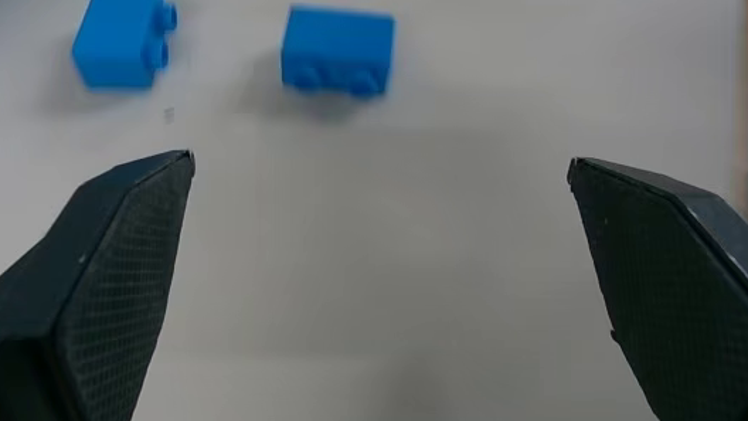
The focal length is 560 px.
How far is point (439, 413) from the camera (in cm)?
10.3
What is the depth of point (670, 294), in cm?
7.1
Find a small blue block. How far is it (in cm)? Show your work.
Location: (119, 44)
Edges: (77, 35), (165, 35)
Apparent span = 165 - 77 = 88 px
Physical span ≈ 2.4 cm
Depth = focal length · physical span / apparent span = 560 · 2.4 / 88 = 15.3 cm
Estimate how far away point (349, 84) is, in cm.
16.2
